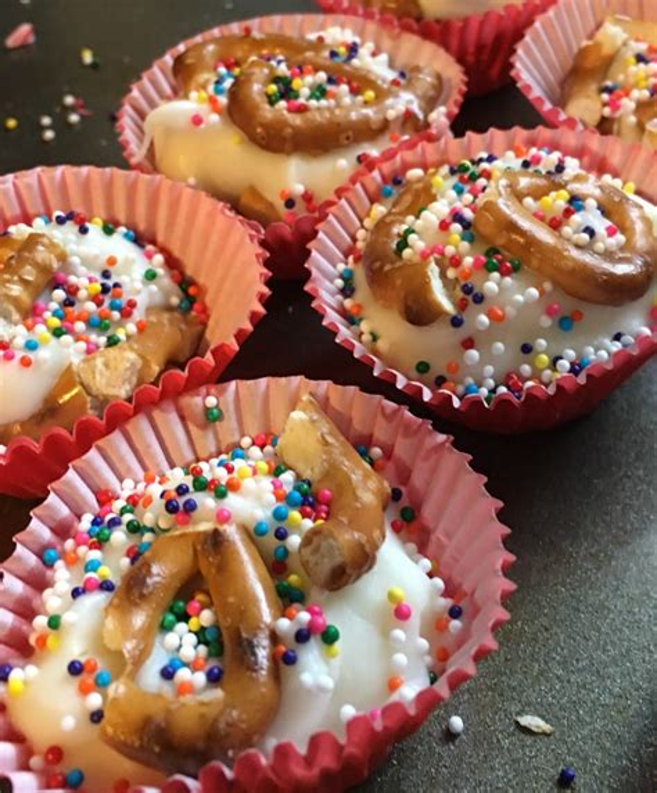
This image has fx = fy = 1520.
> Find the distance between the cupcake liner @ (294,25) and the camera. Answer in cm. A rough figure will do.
22
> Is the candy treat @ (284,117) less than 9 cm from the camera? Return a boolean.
False
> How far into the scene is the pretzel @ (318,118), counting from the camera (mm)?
192
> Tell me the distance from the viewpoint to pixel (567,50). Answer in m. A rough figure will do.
0.21
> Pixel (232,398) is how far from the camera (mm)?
173
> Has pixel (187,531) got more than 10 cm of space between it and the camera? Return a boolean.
True
